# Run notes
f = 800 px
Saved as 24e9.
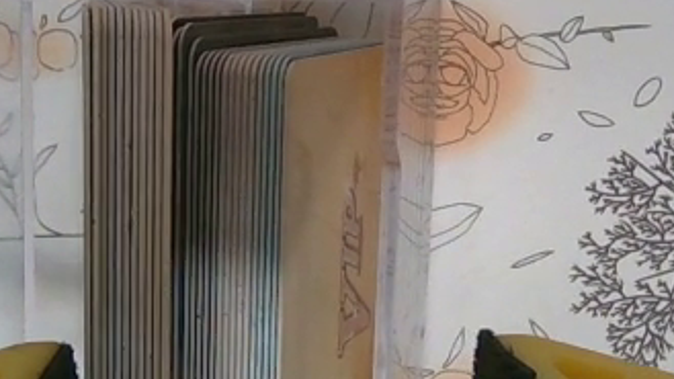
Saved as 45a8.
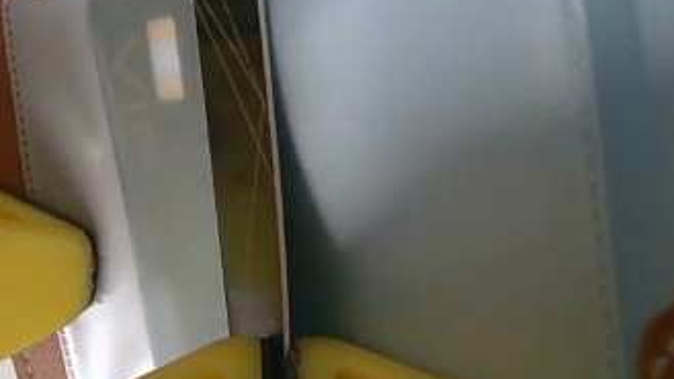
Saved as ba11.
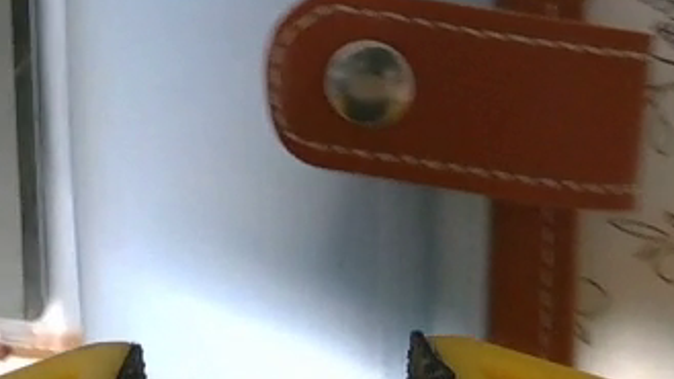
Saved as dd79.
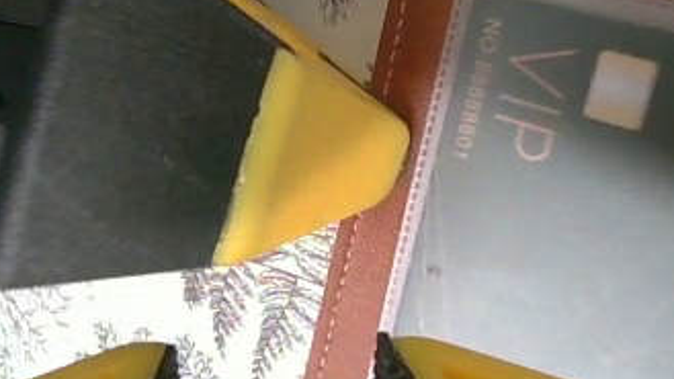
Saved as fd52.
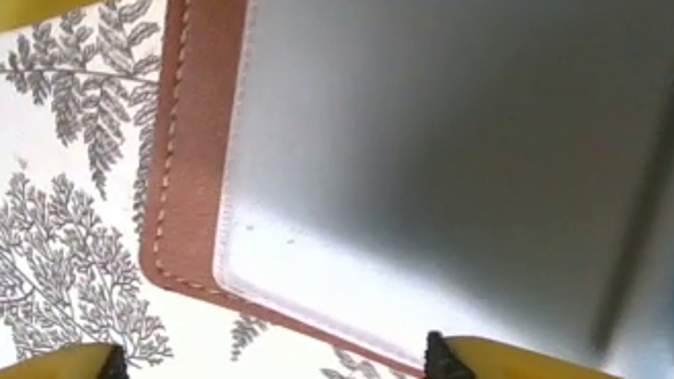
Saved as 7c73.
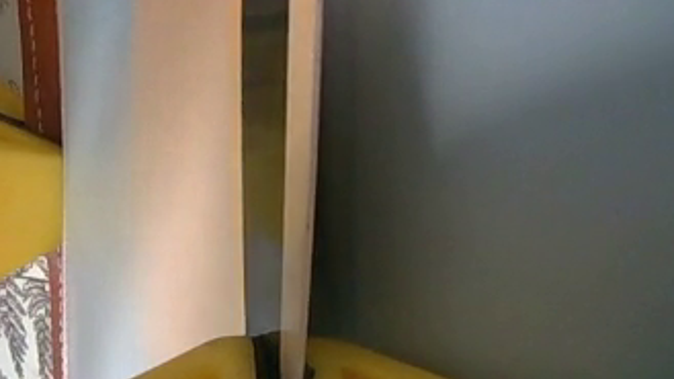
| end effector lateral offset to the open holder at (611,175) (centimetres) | right 2.9 |
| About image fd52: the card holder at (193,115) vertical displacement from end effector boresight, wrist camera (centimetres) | up 0.8 |
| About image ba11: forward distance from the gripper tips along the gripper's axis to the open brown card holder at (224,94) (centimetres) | 3.8 |
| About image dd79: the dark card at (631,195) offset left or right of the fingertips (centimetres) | right 5.6 |
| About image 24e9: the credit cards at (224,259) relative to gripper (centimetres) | left 0.6 / up 1.1 / forward 0.7 |
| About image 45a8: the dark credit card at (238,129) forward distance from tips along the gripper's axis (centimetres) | 1.6 |
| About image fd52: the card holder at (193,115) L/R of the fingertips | left |
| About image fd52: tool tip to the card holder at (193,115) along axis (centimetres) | 5.0 |
